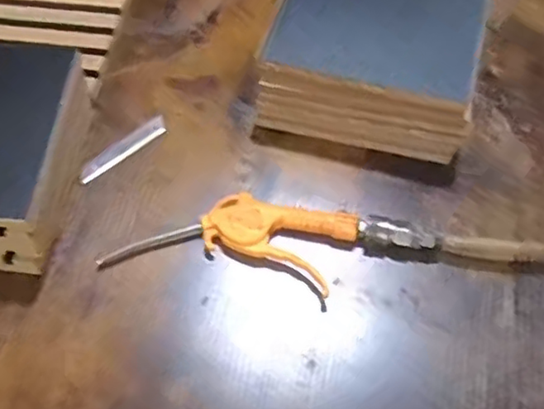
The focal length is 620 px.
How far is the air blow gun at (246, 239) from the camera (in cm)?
53.2
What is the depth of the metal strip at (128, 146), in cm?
60.6
